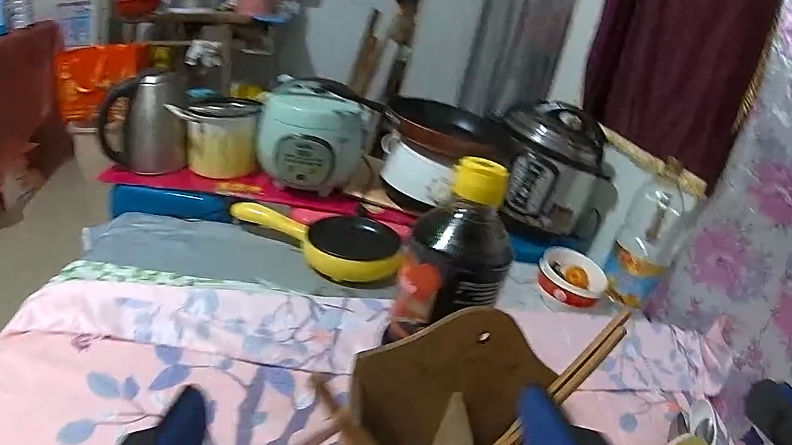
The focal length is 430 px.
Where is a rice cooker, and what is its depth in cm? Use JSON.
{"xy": [557, 173], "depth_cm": 78.5}
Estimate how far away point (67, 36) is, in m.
1.51
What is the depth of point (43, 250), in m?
1.23
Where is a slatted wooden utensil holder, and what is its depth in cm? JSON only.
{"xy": [476, 353], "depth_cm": 25.4}
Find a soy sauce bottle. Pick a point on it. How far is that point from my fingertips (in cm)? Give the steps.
Where the fingertips would meet: at (365, 384), depth ≈ 13.1 cm
Soy sauce bottle: at (458, 257), depth ≈ 26.7 cm
Forward = object depth - fingertip depth = 26.7 - 13.1 = 13.6 cm
Right of the fingertips ≈ 5.9 cm
Down from the fingertips ≈ -4.6 cm
Distance = sqrt(forward^2 + right^2 + down^2) = sqrt(13.6^2 + 5.9^2 + (-4.6)^2) = 15.5 cm
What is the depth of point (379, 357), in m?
0.26
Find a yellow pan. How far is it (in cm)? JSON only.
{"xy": [342, 248], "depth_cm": 61.5}
